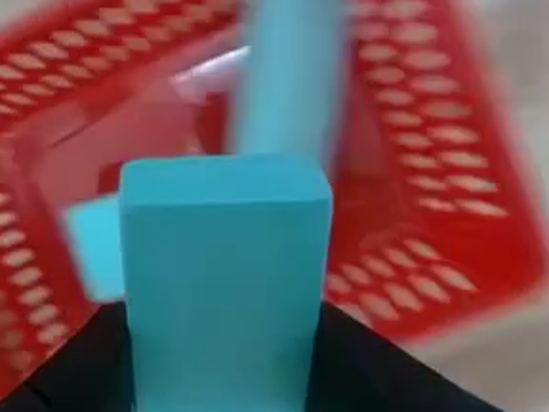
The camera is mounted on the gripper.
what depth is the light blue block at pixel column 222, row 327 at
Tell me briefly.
Somewhere near 0.091 meters.

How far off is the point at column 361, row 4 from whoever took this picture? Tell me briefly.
I'd estimate 0.189 meters.

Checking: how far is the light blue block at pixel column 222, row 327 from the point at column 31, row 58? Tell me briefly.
The distance is about 0.110 meters.

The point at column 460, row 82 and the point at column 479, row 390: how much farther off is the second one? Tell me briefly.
The gap is 0.058 meters.

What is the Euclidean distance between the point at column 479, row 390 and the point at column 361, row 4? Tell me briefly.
Approximately 0.134 meters.

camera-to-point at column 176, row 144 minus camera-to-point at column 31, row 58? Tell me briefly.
Depth difference is 0.044 meters.

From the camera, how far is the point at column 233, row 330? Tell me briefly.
Its depth is about 0.092 meters.

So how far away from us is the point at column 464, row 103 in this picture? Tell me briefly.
Looks like 0.168 meters.

